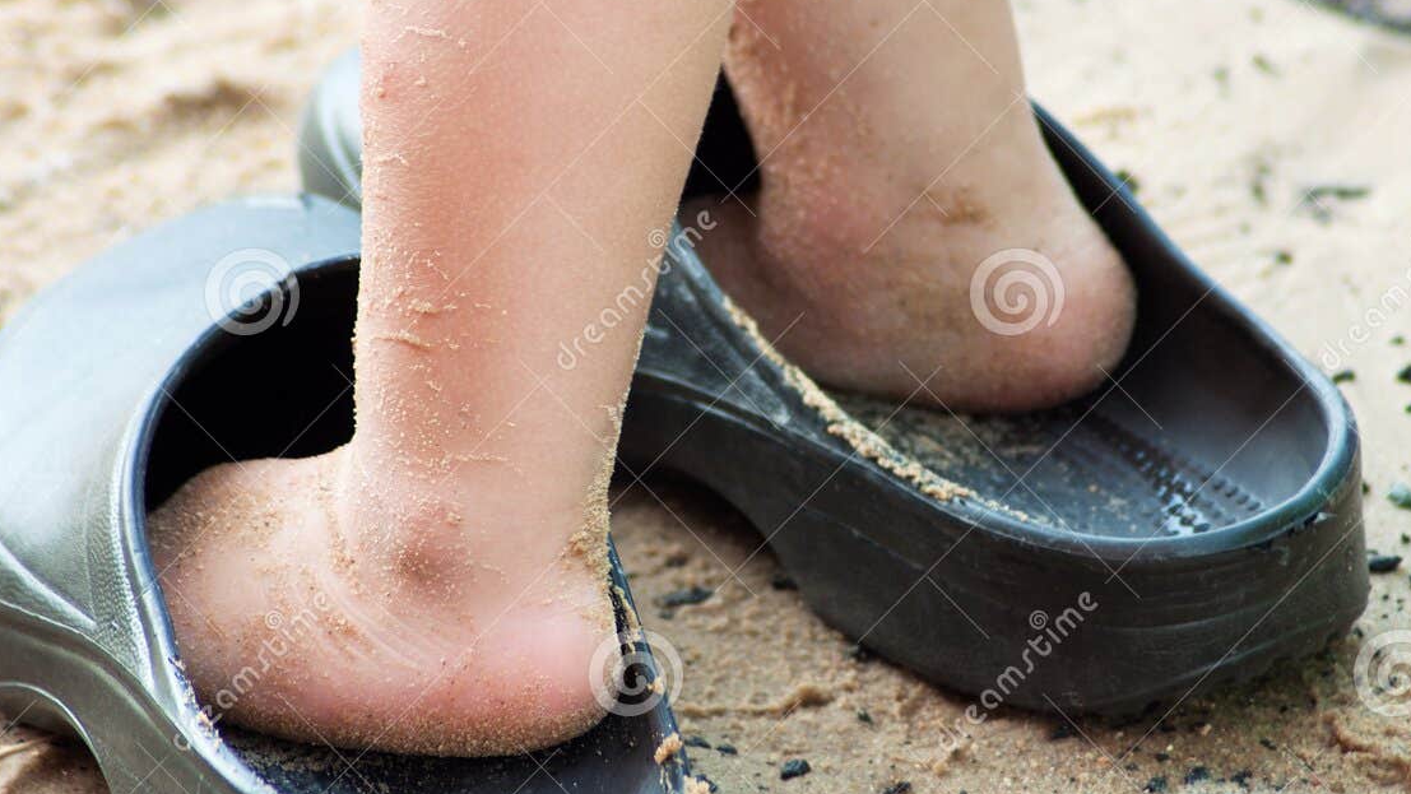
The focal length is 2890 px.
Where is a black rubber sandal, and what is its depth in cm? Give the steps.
Position in the image: (1010, 502)
Opposite edges: (307, 185), (1360, 591)
Size in the image = √((1360 - 307)² + (591 - 185)²) = 1129 px
Physical size ≈ 23.0 cm
Distance = focal length · physical size / size in the image = 2890 · 23.0 / 1129 = 58.9 cm
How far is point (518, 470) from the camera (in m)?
0.496
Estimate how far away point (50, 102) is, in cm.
78.1
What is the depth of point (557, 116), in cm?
47.8
